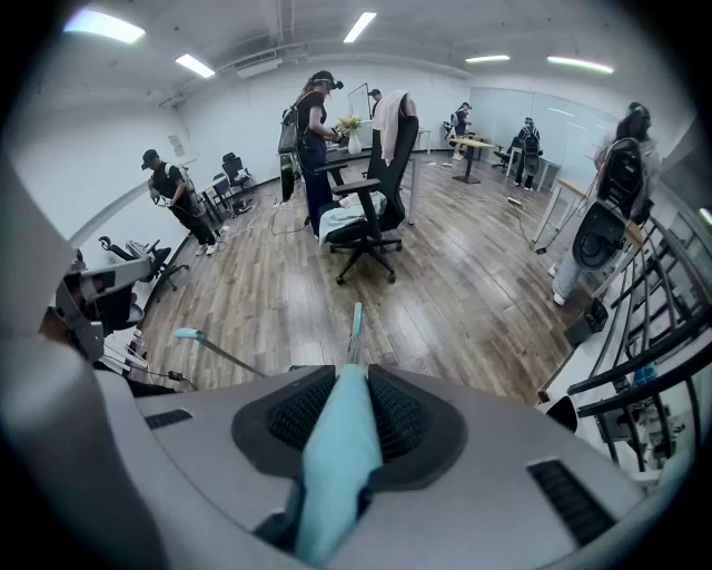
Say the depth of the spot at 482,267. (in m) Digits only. 1.21
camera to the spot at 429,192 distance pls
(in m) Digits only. 2.26
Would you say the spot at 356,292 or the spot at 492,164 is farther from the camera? spot at 492,164
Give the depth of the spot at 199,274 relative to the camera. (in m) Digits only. 1.73
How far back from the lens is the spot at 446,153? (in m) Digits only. 4.33
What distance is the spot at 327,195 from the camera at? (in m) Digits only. 1.41
